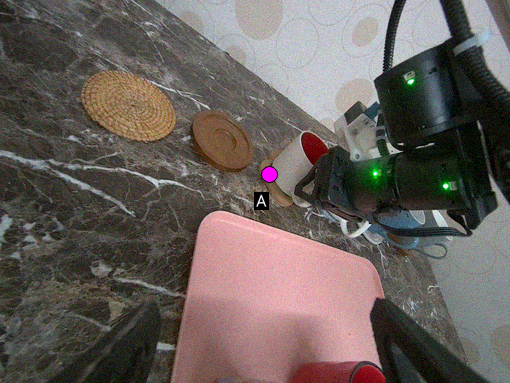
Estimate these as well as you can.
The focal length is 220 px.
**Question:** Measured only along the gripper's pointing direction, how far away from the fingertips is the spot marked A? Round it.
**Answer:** 29 cm

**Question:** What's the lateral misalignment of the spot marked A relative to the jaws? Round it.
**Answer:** 1 cm right

